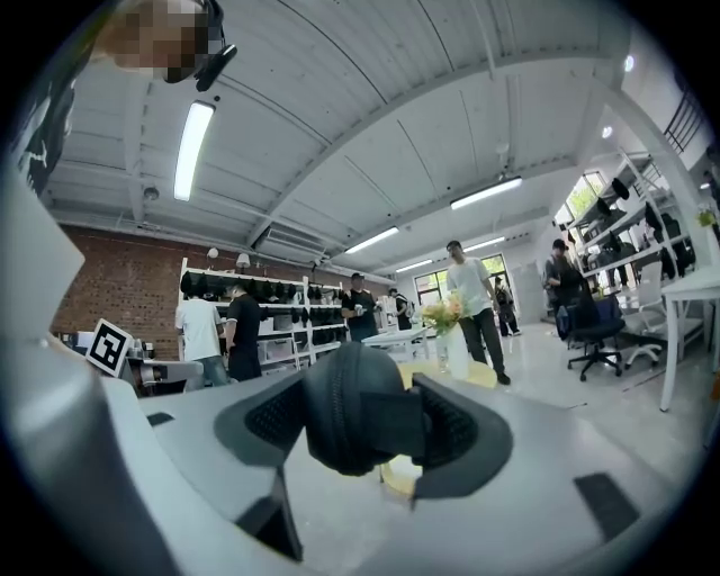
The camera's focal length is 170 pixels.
Query: The table at pixel (486, 375) — depth (m)? Return JSON.
Result: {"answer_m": 0.49}
Query: Guess how far the surface at (302, 286) is from the lens. [m] Return JSON.
Result: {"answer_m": 3.23}
Query: What is the depth value of the surface at (279, 205) (m)? Return JSON.
Result: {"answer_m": 2.21}
Query: How much distance separates the camera from the surface at (375, 197) (m)? Return JSON.
Result: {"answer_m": 2.70}
Query: I'd like the distance from the camera to the surface at (357, 159). [m] Return JSON.
Result: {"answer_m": 1.90}
Query: I'm wondering how far the surface at (279, 205) is from the table at pixel (486, 375). [m] Return JSON.
Result: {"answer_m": 2.86}
Query: What distance separates the surface at (484, 300) from the camera (m)? Return JSON.
Result: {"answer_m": 1.76}
Query: How far does the surface at (468, 150) lie from the point of view of this shot (m)? Return JSON.
Result: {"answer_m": 1.74}
